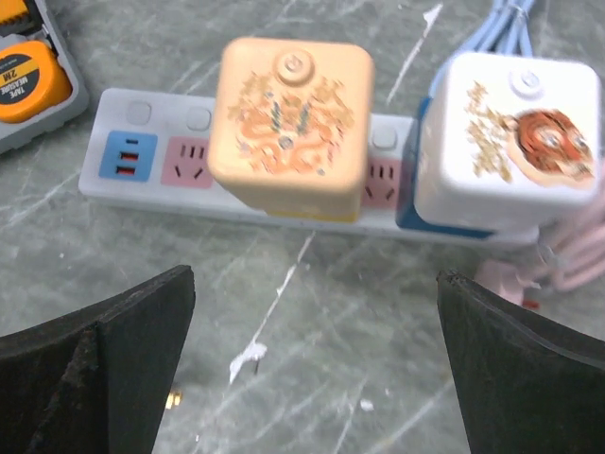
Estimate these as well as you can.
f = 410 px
The estimated depth of pixel 456,296 from the camera is 124 millimeters.
From the lens, the orange cube plug at 290,128 is about 144 millimeters away.
Of the pair pixel 578,61 and pixel 550,252, the one farther out is pixel 578,61.
